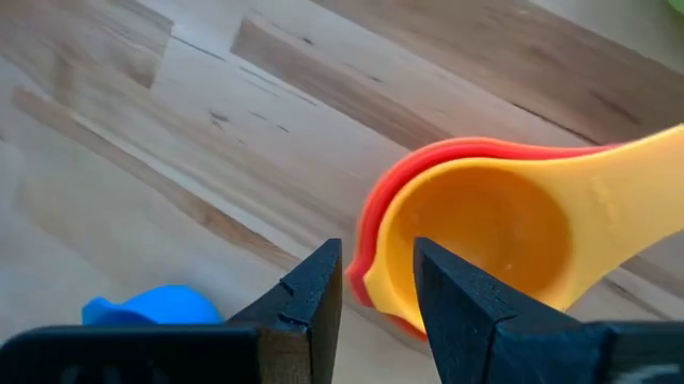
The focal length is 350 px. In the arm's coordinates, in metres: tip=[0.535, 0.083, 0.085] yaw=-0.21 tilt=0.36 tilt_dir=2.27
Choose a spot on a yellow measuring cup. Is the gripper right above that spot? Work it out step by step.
Yellow measuring cup: pixel (481, 235)
Going straight down, the gripper lands at: (394, 233)
Offset right in the picture ≈ 0.033 m
Offset up in the picture ≈ -0.005 m
Picture right, in the arm's axes = (cos(yaw), sin(yaw)) = (cos(-0.21), sin(-0.21)) = (0.978, -0.208)
Picture up, in the arm's axes = (-sin(yaw), cos(yaw)) = (0.208, 0.978)
Move = offset right × picture right + offset up × picture up = 0.033 × (0.978, -0.208) + (-0.005) × (0.208, 0.978) = (0.031, -0.012) m
Target = tip + move = (0.535, 0.083) + (0.031, -0.012) = (0.566, 0.071) m
Length of the move = √(0.031² + (-0.012)²) = 0.033 m
Lined up (within 0.02 m)? 0.033 ≥ 0.02, so no
